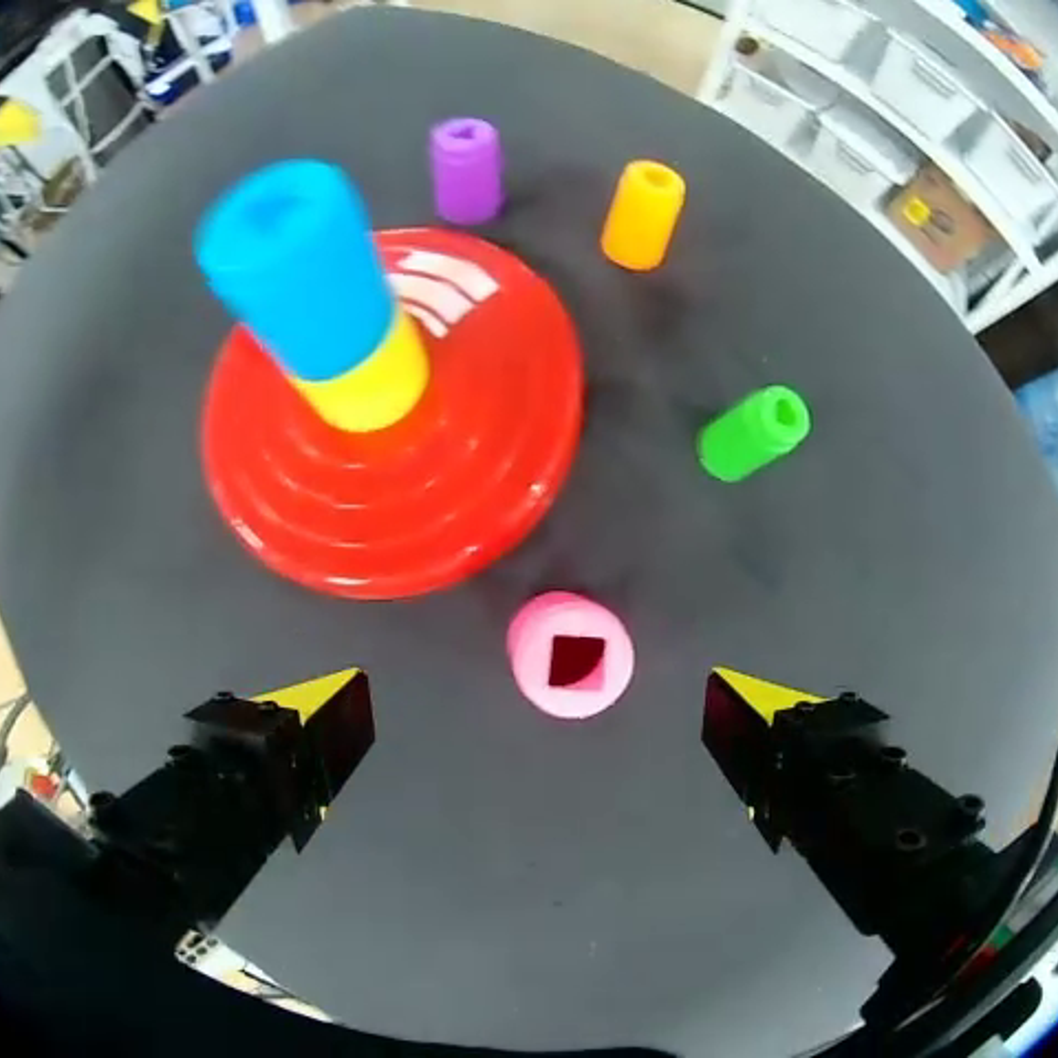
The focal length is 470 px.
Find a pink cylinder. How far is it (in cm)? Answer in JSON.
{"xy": [571, 651], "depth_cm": 13.3}
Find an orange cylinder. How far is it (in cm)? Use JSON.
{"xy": [651, 192], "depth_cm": 16.4}
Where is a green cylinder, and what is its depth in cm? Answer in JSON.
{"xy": [759, 430], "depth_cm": 15.4}
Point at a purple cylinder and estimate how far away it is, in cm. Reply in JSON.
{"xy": [463, 144], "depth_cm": 16.2}
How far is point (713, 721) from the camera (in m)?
0.099
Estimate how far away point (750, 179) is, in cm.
23.3
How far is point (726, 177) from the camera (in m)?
0.232
